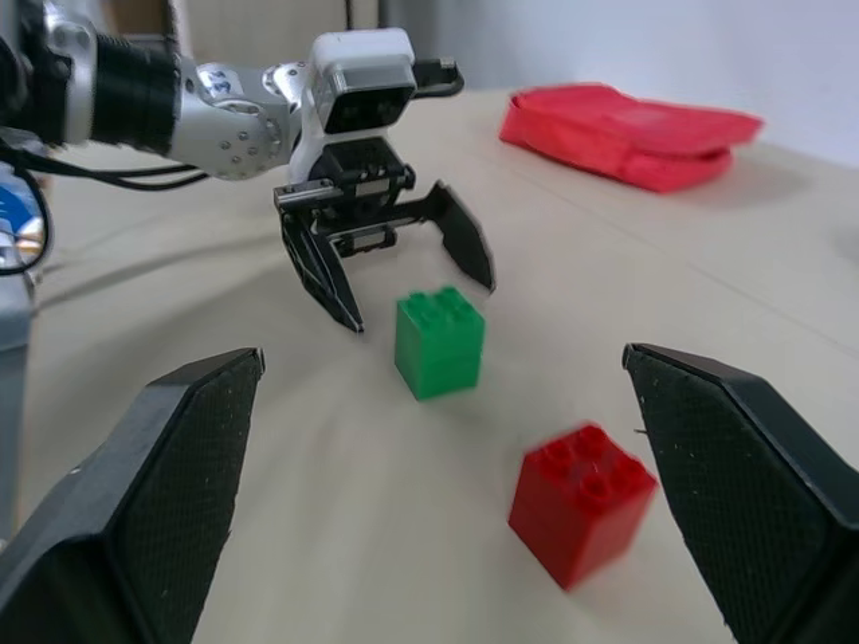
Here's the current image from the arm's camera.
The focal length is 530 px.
the red cube how wide approximately 1.8 inches
Estimate the distance between the camera and the red cube. approximately 6.1 inches
